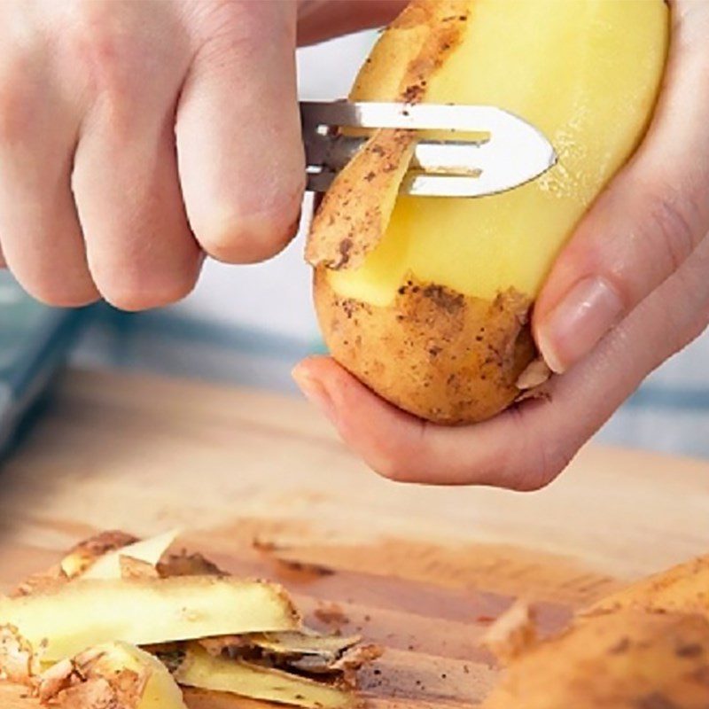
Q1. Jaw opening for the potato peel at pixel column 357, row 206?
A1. 1.3 cm

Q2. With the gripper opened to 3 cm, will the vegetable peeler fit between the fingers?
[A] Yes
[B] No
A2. A

